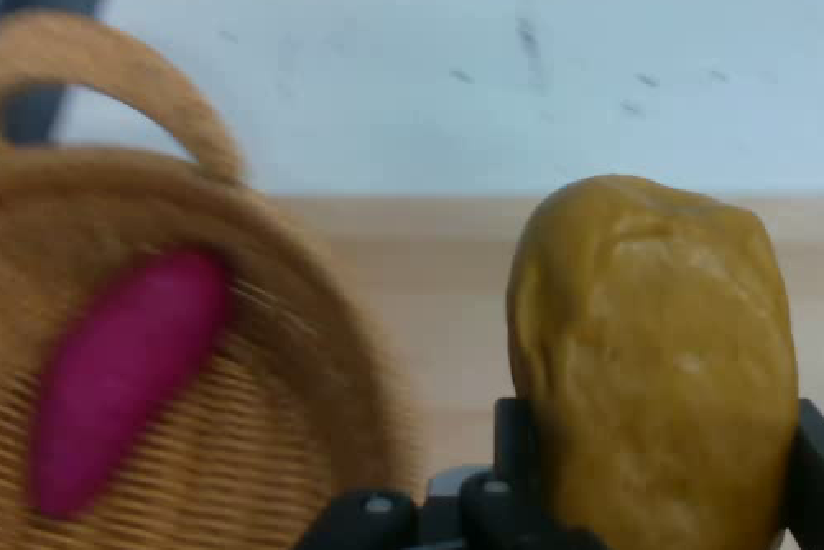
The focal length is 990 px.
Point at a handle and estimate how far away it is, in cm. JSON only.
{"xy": [37, 46], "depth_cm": 31.5}
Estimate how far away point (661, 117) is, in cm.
42.9
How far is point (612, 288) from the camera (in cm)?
16.0
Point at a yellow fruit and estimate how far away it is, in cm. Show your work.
Position in the image: (655, 354)
Endpoints: (517, 387), (796, 387)
Size in the image = 796 - 517 = 279 px
Actual size ≈ 4.5 cm
Depth = focal length · actual size / size in the image = 990 · 4.5 / 279 = 16.0 cm
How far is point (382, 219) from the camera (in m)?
0.415
